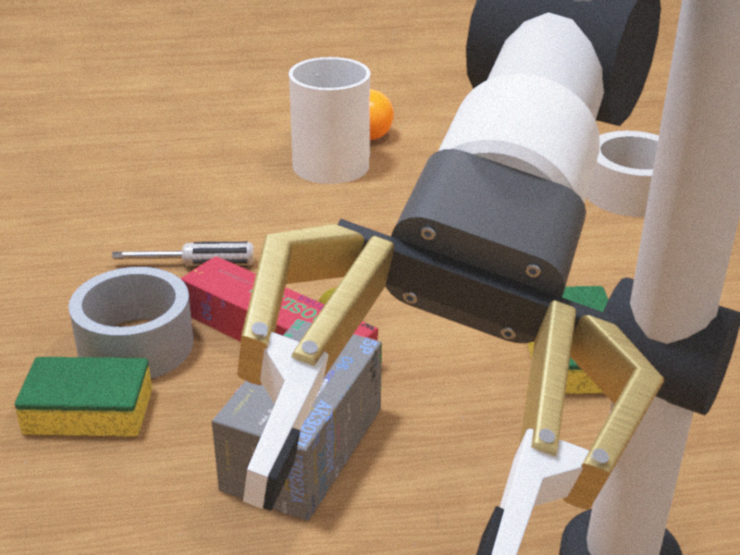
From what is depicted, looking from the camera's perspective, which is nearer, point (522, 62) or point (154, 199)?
point (522, 62)

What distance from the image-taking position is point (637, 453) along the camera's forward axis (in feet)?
1.902

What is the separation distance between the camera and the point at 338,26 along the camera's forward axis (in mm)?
1500

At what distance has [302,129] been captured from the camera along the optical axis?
3.562ft

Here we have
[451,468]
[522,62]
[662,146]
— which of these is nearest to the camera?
[522,62]

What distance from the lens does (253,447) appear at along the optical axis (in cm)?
69.5

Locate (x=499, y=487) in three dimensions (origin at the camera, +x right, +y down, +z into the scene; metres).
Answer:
(0.093, 0.150, 0.742)

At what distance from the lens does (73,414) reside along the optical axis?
0.769 metres

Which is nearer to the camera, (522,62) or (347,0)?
(522,62)

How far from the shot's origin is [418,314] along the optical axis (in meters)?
0.914

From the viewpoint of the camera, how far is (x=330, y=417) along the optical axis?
70.5cm

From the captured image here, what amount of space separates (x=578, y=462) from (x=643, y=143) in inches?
34.71

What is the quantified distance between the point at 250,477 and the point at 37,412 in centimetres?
55.3

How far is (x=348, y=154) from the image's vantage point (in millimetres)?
1096

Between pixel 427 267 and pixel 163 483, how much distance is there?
18.76 inches

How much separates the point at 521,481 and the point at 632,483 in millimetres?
347

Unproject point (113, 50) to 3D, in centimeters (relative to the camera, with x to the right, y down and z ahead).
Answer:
(-35.2, -31.1, 141.8)
